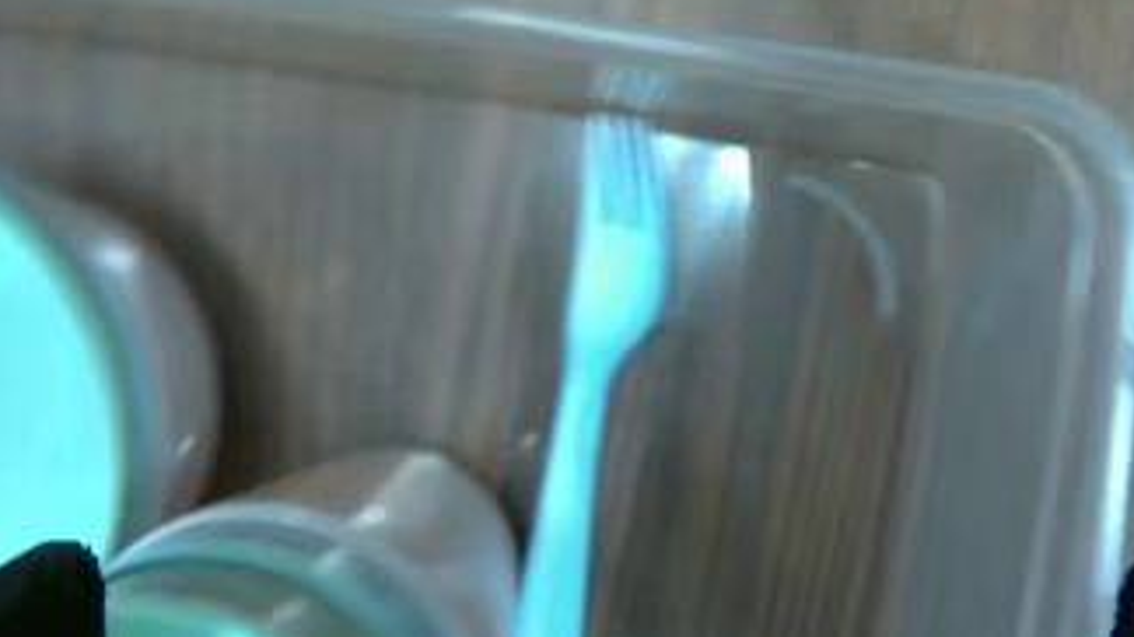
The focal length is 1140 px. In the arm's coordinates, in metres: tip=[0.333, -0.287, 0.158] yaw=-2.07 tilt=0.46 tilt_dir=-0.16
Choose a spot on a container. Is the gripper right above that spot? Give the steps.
Container: pixel (869, 453)
Going straight down, the gripper lands at: (725, 333)
Gap right in the picture ≈ 0.033 m
Gap up in the picture ≈ -0.027 m
Picture right, in the arm's axes = (cos(yaw), sin(yaw)) = (cos(-2.07), sin(-2.07)) = (-0.479, -0.878)
Picture up, in the arm's axes = (-sin(yaw), cos(yaw)) = (0.878, -0.479)
Move = gap right × picture right + gap up × picture up = 0.033 × (-0.479, -0.878) + (-0.027) × (0.878, -0.479) = (-0.040, -0.016) m
Goal = tip + move = (0.333, -0.287) + (-0.040, -0.016) = (0.293, -0.303) m
Length of the move = √((-0.040)² + (-0.016)²) = 0.043 m
Lined up (within 0.02 m)? 0.043 ≥ 0.02, so no
